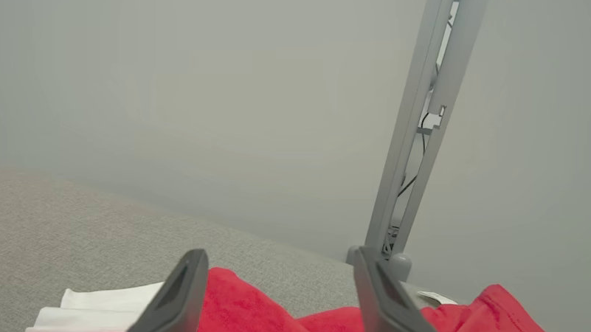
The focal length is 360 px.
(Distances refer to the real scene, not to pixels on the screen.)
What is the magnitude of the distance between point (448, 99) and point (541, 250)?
27.8 cm

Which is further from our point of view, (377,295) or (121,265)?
(121,265)

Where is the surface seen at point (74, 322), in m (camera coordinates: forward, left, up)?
(0.210, 0.136, -0.097)

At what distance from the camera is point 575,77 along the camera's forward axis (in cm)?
49.6

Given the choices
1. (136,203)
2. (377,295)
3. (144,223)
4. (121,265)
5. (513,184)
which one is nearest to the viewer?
(377,295)

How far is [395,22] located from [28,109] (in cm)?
77.7

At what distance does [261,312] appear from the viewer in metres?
0.244

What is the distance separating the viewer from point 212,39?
0.623 meters

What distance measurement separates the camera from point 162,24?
0.638 m

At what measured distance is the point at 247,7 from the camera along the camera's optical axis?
1.938 ft

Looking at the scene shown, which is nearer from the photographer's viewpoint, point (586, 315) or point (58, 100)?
point (586, 315)

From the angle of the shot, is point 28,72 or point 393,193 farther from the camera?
point 28,72

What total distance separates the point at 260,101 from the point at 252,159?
0.107 m

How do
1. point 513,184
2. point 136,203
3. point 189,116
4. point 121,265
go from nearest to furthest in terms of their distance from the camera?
point 121,265
point 136,203
point 513,184
point 189,116

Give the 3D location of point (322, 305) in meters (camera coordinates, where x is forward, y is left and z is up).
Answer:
(0.307, -0.023, -0.120)

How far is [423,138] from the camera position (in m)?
0.583

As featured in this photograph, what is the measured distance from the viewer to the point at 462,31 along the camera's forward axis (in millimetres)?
523

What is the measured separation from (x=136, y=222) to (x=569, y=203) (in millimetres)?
592

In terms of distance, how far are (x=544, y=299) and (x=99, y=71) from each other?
888mm

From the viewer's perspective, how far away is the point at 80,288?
27.0cm

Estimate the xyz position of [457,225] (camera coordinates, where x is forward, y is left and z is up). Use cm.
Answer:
(60.6, -26.4, -9.8)

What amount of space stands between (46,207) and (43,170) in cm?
54.2

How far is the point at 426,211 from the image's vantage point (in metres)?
0.617
